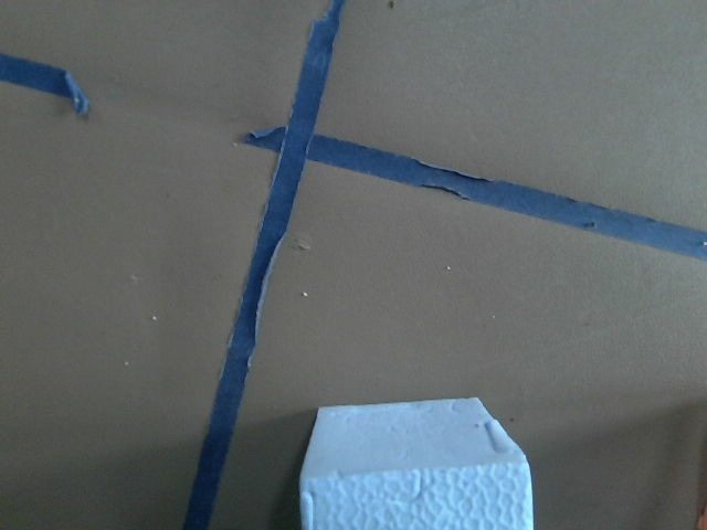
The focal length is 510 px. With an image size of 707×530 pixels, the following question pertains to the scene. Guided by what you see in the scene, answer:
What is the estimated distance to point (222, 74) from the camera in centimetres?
18.8

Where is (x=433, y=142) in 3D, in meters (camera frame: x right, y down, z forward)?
(0.029, -0.044, 0.187)

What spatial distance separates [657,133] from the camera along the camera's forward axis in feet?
0.61

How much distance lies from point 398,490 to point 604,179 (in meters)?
0.13

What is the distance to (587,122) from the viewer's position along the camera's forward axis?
7.33 inches

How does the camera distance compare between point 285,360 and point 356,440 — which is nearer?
point 356,440

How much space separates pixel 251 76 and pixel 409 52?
59mm

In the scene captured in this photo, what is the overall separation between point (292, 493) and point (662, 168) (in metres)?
0.18

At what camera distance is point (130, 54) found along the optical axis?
0.618 feet

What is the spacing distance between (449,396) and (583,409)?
0.164 ft

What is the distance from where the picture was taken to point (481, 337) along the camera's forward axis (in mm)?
189

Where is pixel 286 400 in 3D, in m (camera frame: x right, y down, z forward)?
(-0.026, 0.051, 0.191)

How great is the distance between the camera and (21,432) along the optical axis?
0.637ft

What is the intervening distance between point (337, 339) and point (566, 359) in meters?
0.09

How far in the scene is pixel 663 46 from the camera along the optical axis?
0.18 meters

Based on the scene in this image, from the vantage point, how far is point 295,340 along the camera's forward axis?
0.19 m

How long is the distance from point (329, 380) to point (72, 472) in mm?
105

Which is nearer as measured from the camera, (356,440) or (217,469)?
(356,440)

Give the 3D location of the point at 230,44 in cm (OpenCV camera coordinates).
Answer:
(-4.6, -8.0, 18.8)

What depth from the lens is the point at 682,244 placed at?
7.36 inches
